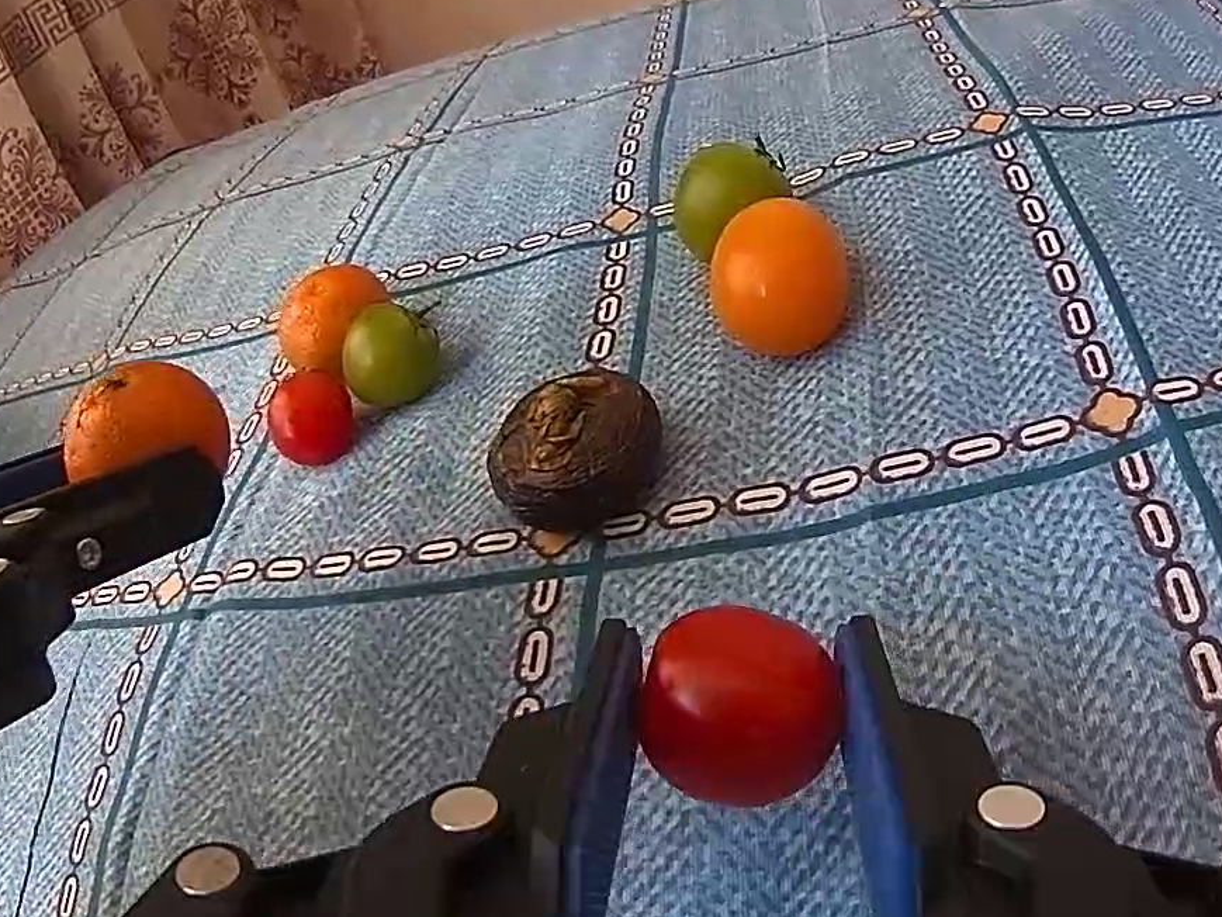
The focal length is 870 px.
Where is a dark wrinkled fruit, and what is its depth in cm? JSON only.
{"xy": [578, 446], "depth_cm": 18.4}
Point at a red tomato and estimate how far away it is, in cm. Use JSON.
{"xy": [740, 706], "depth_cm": 10.6}
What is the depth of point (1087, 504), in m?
0.162
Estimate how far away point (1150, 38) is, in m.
0.288
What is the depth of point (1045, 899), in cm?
6.2
